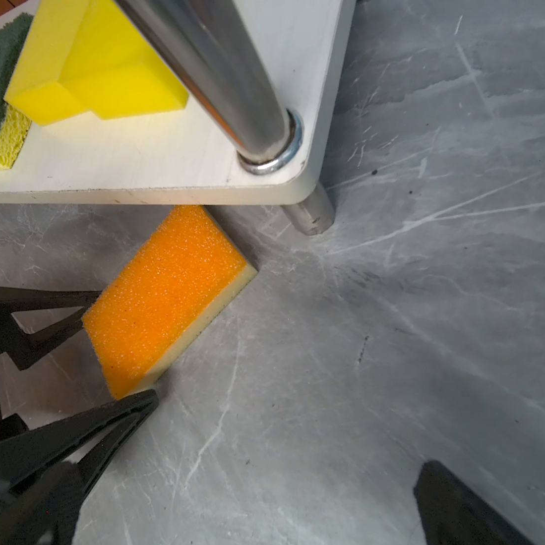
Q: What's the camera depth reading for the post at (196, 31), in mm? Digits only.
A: 93
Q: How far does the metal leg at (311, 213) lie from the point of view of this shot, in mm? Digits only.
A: 175
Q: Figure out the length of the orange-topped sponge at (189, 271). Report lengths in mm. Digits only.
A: 114
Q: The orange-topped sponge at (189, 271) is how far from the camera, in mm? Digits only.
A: 205
